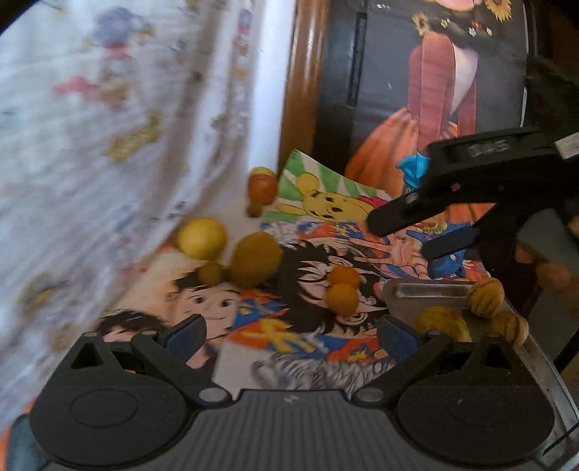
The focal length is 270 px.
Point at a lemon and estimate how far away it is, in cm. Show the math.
Pixel: (202, 239)
Opposite edges: (192, 257), (212, 218)
Apparent span = √((212 − 192)² + (257 − 218)²) = 44 px
Real span ≈ 5.4 cm
Distance = focal length × real span / apparent span = 270 × 5.4 / 44 = 33.1 cm
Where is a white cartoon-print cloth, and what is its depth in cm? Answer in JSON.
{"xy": [123, 100], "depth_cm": 14.8}
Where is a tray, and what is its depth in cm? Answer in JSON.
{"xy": [407, 298], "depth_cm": 30.7}
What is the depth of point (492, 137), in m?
0.096
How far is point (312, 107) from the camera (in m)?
0.532
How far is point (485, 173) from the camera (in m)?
0.099
